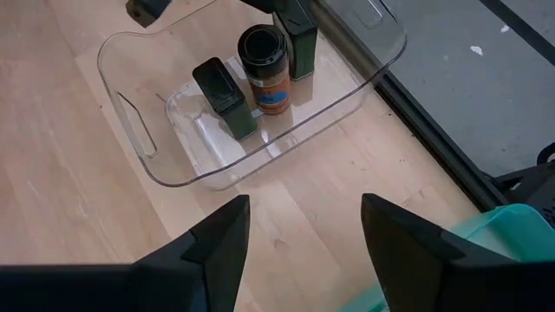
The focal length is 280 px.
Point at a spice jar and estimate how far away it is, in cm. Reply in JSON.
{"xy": [263, 43], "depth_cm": 24.6}
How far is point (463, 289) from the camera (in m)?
0.055
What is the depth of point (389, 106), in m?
0.335
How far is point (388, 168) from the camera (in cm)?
31.9
